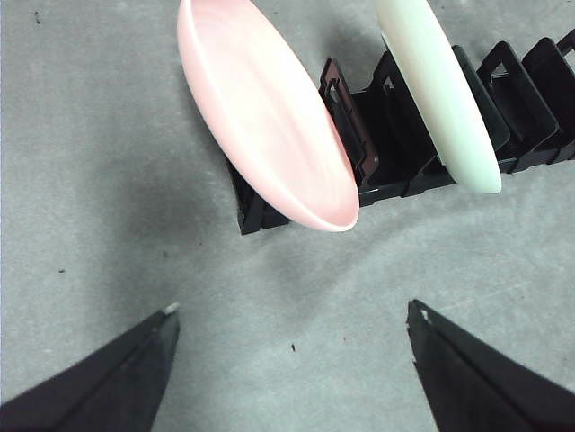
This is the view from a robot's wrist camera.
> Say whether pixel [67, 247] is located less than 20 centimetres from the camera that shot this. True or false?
False
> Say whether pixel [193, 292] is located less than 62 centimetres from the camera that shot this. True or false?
True
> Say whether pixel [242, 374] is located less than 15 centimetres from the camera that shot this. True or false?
False
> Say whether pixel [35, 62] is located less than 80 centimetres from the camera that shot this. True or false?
True
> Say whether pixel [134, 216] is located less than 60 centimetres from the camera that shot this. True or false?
True
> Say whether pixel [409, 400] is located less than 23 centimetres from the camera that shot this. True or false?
False
